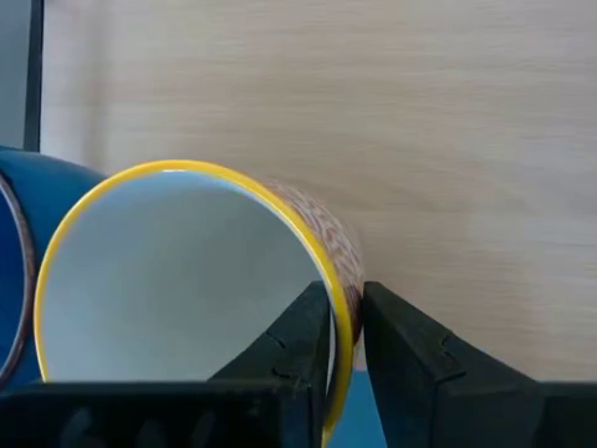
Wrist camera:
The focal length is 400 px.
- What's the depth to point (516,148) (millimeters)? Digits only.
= 171
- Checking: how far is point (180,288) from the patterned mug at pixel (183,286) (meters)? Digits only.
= 0.001
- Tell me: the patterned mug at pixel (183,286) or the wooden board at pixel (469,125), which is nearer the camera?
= patterned mug
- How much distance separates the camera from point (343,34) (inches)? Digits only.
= 7.5
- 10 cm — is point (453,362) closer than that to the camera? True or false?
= true
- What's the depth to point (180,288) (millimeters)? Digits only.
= 136
